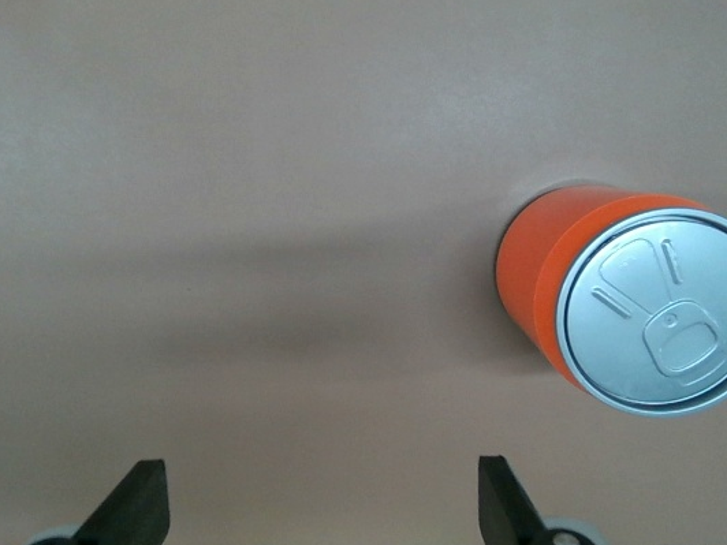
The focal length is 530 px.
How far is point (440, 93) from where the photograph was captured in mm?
570

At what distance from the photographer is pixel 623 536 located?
0.665 m

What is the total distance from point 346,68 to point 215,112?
0.505ft

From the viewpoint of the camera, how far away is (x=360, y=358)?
638mm

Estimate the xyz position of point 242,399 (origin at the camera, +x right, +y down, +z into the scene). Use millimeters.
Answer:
(-151, 159, 658)

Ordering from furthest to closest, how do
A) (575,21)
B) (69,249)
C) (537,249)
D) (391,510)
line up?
(391,510), (69,249), (575,21), (537,249)

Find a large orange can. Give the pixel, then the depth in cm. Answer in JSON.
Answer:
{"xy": [629, 298], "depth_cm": 40.1}

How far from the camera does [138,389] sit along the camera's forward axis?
26.11 inches

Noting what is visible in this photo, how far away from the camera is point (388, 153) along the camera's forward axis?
0.587 meters

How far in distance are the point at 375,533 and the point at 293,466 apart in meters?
0.141

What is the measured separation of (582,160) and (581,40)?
0.407ft

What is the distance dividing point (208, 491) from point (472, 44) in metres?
0.630

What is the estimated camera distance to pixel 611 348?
41.0 centimetres

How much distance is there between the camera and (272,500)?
68.5cm

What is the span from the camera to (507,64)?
0.560 m

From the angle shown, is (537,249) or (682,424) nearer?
(537,249)

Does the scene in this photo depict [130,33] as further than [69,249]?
No

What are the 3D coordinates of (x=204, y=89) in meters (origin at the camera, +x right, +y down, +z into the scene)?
(-0.177, -0.203, 0.583)
